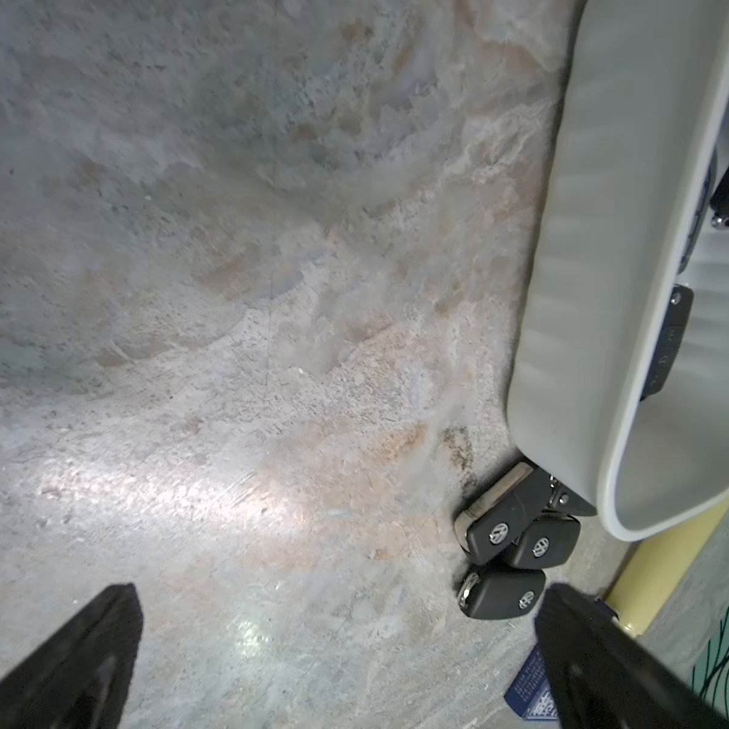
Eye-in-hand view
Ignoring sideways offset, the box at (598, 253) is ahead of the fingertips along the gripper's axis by 0.100 meters.
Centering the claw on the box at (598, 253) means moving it 0.103 meters to the right and 0.054 meters up.
